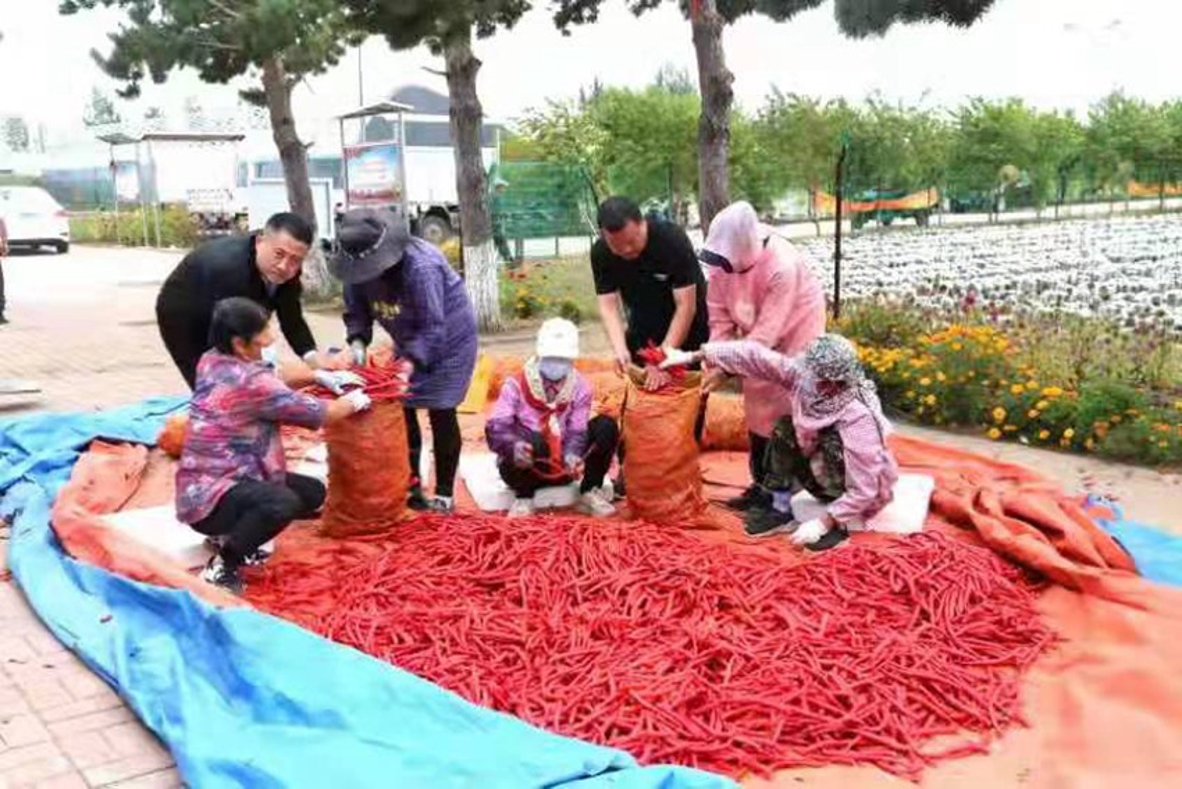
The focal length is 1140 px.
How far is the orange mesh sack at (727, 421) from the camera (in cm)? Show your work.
Opposite edges: (723, 392), (723, 451)
Actual span ≈ 30.8 cm
Apparent span = 451 - 392 = 59 px
Distance from the camera = focal length * actual span / apparent span = 1140 * 30.8 / 59 = 595.1 cm
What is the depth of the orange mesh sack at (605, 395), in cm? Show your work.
Opposite edges: (610, 371), (610, 416)
Actual span ≈ 25.6 cm
Apparent span = 416 - 371 = 45 px
Distance from the camera = focal length * actual span / apparent span = 1140 * 25.6 / 45 = 648.5 cm
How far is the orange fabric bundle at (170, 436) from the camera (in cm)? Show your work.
Opposite edges: (182, 413), (170, 457)
Actual span ≈ 24.4 cm
Apparent span = sqrt((182 - 170)^2 + (457 - 413)^2) = 46 px
Distance from the camera = focal length * actual span / apparent span = 1140 * 24.4 / 46 = 604.7 cm
